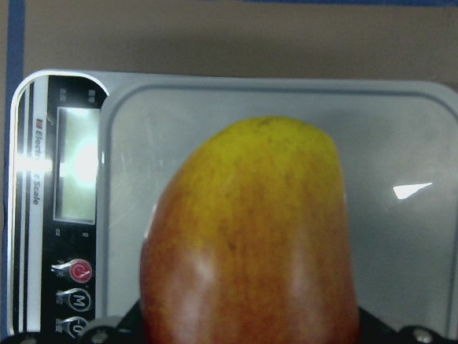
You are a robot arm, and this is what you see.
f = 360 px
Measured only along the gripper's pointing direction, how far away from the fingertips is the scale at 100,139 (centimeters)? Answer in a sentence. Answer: To be level with the scale at 100,139, the gripper must still advance 0.9 cm.
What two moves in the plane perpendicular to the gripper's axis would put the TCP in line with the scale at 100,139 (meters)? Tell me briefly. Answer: It's 0.061 m to the left and 0.065 m up.
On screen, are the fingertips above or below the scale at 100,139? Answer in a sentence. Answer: In the image, the fingertips are below the scale at 100,139.
